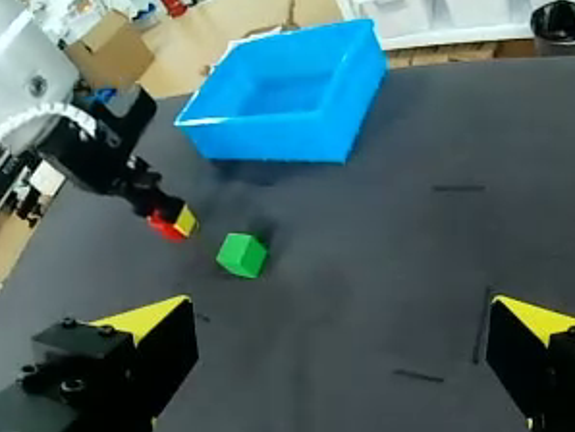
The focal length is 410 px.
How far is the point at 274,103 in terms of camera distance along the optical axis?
543 mm

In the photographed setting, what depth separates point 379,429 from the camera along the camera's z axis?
246 millimetres

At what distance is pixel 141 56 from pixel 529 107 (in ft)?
11.674

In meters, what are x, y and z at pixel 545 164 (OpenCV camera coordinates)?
(0.210, -0.038, 0.286)

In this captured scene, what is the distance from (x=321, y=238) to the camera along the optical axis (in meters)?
0.370

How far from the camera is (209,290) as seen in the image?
40.3 cm

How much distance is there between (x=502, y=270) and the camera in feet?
0.860

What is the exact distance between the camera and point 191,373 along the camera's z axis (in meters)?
0.353

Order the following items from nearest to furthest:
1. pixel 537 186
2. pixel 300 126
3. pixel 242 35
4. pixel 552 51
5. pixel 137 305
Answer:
pixel 537 186
pixel 300 126
pixel 137 305
pixel 552 51
pixel 242 35

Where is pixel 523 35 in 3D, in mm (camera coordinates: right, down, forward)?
(855, -654, 1208)

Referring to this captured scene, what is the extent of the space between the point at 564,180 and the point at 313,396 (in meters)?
0.258

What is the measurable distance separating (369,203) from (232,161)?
214 millimetres

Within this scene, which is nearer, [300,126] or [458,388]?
[458,388]

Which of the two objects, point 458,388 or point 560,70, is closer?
point 458,388

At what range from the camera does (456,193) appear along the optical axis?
32.1 cm

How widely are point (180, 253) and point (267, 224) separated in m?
0.118

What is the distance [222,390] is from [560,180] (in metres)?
0.329

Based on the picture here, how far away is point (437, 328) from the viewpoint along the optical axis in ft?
0.874

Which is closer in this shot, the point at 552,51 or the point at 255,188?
the point at 255,188

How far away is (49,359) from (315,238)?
0.311 meters

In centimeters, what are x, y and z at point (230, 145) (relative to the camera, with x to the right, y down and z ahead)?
(-6.9, -8.2, 48.0)

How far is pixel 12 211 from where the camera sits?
313.0cm

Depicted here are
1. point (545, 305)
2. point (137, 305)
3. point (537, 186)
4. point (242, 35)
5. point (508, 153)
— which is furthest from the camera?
point (242, 35)
